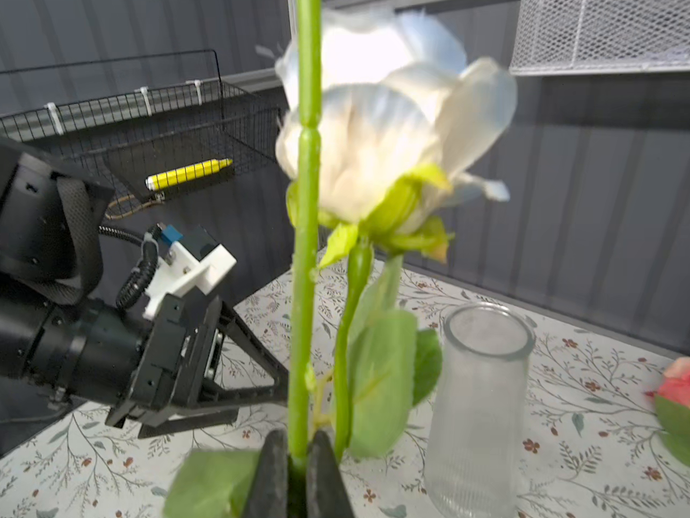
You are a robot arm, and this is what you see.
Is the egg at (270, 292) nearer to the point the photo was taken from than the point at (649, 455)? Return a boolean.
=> Not visible.
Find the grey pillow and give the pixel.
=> No grey pillow in view.
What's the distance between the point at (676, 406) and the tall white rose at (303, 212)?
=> 573mm.
